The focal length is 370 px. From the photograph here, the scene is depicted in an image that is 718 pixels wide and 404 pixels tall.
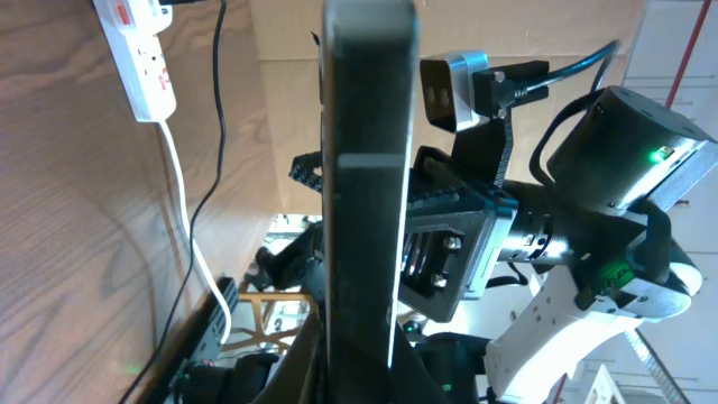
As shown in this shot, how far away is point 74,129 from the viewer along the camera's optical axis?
36.2 cm

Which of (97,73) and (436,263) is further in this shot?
(97,73)

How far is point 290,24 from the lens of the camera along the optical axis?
2.587ft

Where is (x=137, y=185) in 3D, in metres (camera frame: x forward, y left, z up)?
(0.453, 0.281, 0.021)

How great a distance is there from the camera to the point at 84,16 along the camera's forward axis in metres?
0.369

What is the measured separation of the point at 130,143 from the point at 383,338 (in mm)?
472

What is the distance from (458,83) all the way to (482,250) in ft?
0.287

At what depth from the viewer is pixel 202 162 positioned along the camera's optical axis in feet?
1.973

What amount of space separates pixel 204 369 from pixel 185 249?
0.179m

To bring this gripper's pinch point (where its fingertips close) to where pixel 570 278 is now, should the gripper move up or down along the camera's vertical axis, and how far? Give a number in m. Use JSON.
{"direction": "down", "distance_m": 0.024}

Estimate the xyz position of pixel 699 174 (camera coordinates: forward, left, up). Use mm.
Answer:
(202, -189, 16)

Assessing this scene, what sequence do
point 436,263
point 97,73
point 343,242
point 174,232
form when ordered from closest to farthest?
point 343,242 → point 436,263 → point 97,73 → point 174,232

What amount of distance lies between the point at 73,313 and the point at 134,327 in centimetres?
9.7

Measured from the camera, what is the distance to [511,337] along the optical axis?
364 millimetres

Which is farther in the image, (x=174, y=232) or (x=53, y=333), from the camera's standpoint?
(x=174, y=232)

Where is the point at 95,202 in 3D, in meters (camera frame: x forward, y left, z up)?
(0.390, 0.287, 0.000)

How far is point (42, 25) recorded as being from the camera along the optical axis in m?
0.328

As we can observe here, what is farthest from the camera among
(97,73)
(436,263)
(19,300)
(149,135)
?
(149,135)

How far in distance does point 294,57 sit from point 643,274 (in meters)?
0.773

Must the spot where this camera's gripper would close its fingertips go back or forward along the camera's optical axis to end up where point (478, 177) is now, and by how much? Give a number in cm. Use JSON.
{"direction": "forward", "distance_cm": 12.2}

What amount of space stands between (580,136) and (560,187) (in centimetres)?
3.3

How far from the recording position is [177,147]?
20.90 inches

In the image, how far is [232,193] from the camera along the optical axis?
2.335 feet

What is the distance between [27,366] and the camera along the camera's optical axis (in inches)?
12.64

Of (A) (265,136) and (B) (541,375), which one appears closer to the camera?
(B) (541,375)

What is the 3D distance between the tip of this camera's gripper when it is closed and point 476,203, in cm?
9.9

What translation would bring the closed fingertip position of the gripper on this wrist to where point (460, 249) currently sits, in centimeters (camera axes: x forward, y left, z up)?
(7.5, -4.7, 1.2)
